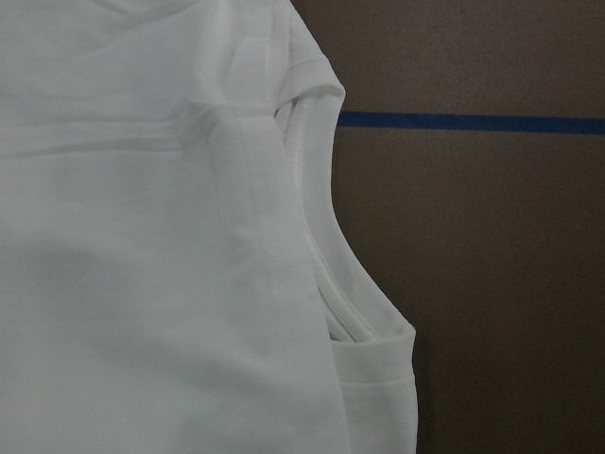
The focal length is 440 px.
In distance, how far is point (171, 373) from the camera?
0.732 feet

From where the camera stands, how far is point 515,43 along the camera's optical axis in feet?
0.892

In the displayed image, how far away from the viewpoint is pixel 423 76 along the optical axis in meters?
0.268

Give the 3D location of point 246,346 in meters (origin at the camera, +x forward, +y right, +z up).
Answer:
(0.217, -0.029, -0.060)

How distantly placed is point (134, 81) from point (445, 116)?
0.195 m

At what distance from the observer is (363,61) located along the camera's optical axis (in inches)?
10.74

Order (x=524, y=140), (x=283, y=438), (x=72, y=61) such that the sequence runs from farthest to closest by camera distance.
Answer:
(x=72, y=61), (x=524, y=140), (x=283, y=438)

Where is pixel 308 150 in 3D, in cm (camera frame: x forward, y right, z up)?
(25.8, 0.3, 4.4)

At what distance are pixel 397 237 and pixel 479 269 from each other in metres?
0.047

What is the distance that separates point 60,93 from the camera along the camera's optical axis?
0.919 feet

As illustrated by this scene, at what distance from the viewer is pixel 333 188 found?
252mm

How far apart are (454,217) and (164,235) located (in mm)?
164

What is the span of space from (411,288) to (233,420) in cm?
11.2

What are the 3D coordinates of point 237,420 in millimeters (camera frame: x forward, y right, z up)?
(211, -32, -94)

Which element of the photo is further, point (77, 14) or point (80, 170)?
point (77, 14)

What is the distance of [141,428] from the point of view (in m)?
0.218

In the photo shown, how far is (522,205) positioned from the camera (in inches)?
9.64

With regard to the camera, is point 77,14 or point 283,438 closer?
point 283,438

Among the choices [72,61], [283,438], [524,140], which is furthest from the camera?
[72,61]

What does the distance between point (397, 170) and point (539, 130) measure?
87 millimetres

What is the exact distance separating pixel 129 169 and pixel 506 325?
22.9cm

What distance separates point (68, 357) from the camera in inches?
9.18

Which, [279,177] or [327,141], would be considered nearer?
[279,177]
